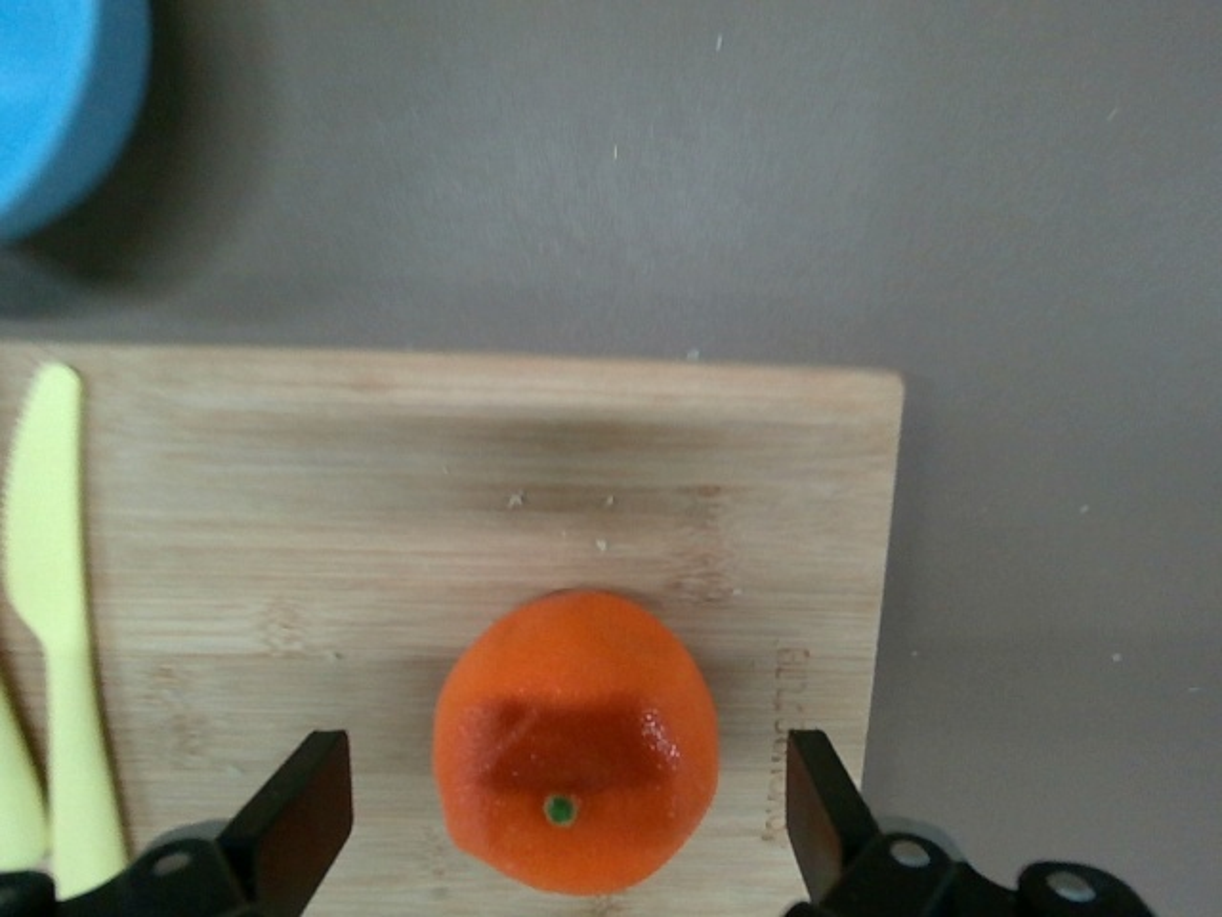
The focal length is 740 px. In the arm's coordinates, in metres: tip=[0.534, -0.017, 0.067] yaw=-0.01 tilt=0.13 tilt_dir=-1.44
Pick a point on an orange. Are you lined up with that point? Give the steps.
Orange: pixel (575, 747)
Spot straight below the gripper: (571, 730)
Offset right in the image ≈ 0.001 m
Offset up in the image ≈ -0.004 m
Image right, in the arm's axes = (cos(yaw), sin(yaw)) = (cos(-0.01), sin(-0.01)) = (1.000, -0.010)
Image up, in the arm's axes = (-sin(yaw), cos(yaw)) = (0.010, 1.000)
Move = offset right * image right + offset up * image up = 0.001 * (1.000, -0.010) + (-0.004) * (0.010, 1.000) = (0.001, -0.004) m
New position = tip + move = (0.534, -0.017) + (0.001, -0.004) = (0.535, -0.021) m
Distance to move = sqrt(0.001^2 + (-0.004)^2) = 0.004 m
Lined up (within 0.02 m)? 0.004 < 0.02, so yes
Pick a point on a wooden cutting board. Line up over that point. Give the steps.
Wooden cutting board: pixel (384, 495)
Spot straight below the gripper: (571, 730)
Offset right in the image ≈ -0.054 m
Offset up in the image ≈ 0.043 m
Image right, in the arm's axes = (cos(yaw), sin(yaw)) = (cos(-0.01), sin(-0.01)) = (1.000, -0.010)
Image up, in the arm's axes = (-sin(yaw), cos(yaw)) = (0.010, 1.000)
Move = offset right * image right + offset up * image up = -0.054 * (1.000, -0.010) + 0.043 * (0.010, 1.000) = (-0.054, 0.044) m
New position = tip + move = (0.534, -0.017) + (-0.054, 0.044) = (0.480, 0.027) m
Distance to move = sqrt((-0.054)^2 + 0.044^2) = 0.070 m
Lined up before the move (within 0.02 m)? 0.070 >= 0.02, so no
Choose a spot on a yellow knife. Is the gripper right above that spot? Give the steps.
Yellow knife: pixel (50, 572)
Spot straight below the gripper: (571, 730)
Offset right in the image ≈ -0.149 m
Offset up in the image ≈ 0.025 m
Image right, in the arm's axes = (cos(yaw), sin(yaw)) = (cos(-0.01), sin(-0.01)) = (1.000, -0.010)
Image up, in the arm's axes = (-sin(yaw), cos(yaw)) = (0.010, 1.000)
Move = offset right * image right + offset up * image up = -0.149 * (1.000, -0.010) + 0.025 * (0.010, 1.000) = (-0.149, 0.026) m
New position = tip + move = (0.534, -0.017) + (-0.149, 0.026) = (0.385, 0.009) m
Distance to move = sqrt((-0.149)^2 + 0.026^2) = 0.151 m
Lined up (within 0.02 m)? 0.151 >= 0.02, so no
